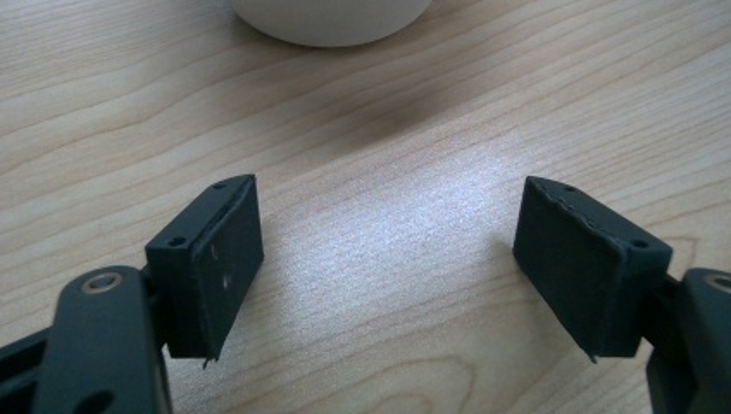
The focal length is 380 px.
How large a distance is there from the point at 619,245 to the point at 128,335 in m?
0.08

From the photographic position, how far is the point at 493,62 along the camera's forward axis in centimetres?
13.8

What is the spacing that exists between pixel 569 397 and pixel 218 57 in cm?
15.2

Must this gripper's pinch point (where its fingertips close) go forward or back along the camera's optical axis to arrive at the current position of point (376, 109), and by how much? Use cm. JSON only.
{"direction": "forward", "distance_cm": 2.0}

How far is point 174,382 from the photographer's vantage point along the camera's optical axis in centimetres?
9.0

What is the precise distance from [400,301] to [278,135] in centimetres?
6.5

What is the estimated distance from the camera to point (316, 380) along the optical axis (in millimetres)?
91

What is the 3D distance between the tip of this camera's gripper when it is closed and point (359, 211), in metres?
0.009

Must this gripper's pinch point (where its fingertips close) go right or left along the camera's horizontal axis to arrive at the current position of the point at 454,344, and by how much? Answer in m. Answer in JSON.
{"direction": "right", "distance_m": 0.018}

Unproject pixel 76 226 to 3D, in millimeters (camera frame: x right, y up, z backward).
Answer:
(-83, -6, -107)

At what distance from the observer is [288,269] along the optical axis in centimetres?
10.3

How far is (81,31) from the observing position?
14.1 cm

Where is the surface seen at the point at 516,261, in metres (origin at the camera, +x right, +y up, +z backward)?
(0.042, -0.015, -0.105)

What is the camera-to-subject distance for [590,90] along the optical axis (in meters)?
0.13

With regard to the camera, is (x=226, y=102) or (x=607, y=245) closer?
(x=607, y=245)

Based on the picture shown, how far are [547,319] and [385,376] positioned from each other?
0.148 ft

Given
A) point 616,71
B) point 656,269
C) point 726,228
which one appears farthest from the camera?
point 616,71

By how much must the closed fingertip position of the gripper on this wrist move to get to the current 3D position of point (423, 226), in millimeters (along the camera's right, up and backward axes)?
(12, -10, -1)

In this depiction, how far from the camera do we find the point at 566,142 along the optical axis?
123 millimetres

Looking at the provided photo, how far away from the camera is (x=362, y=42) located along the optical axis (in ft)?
0.44

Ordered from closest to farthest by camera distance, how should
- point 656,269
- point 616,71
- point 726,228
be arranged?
point 656,269
point 726,228
point 616,71

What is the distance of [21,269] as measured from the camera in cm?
10.1

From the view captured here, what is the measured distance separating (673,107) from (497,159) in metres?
0.07

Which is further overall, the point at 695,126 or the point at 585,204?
the point at 695,126

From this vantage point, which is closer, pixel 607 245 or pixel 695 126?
pixel 607 245

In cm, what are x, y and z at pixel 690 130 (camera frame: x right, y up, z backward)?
(11.0, 2.6, -12.6)

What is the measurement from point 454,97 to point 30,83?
0.15 meters
